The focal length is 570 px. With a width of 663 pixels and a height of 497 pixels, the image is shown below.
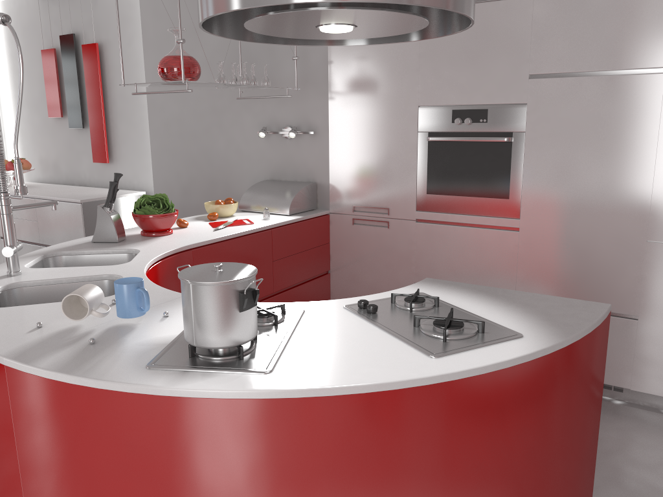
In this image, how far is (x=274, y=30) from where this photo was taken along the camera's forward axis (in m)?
1.43

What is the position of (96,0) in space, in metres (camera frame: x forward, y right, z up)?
(4.80, -1.97, 2.07)

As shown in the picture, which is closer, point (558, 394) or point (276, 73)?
point (558, 394)

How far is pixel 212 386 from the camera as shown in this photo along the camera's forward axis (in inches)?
48.7

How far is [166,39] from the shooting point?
13.7ft

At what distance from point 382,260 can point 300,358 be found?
2210mm

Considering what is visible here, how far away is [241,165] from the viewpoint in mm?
4011

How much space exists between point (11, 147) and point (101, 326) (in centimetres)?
517

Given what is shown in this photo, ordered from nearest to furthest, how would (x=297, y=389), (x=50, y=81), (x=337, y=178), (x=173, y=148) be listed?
1. (x=297, y=389)
2. (x=337, y=178)
3. (x=173, y=148)
4. (x=50, y=81)

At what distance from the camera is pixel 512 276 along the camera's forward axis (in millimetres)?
3126

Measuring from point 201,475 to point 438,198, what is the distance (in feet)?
7.66

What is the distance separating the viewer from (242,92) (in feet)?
12.0

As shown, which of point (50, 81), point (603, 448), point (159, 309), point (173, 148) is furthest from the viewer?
point (50, 81)

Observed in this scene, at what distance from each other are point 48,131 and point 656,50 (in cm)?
510

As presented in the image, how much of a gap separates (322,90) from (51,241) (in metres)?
2.60

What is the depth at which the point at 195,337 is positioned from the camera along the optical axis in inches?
52.8

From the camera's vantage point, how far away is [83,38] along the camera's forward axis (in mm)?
4973

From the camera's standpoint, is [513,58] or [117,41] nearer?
[513,58]

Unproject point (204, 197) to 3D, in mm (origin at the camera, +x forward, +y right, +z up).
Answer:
(4256, -938, 382)

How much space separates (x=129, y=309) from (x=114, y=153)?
3.81m

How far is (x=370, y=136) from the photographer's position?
343 centimetres

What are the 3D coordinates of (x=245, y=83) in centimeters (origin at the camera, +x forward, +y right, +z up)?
(326, -49, 94)
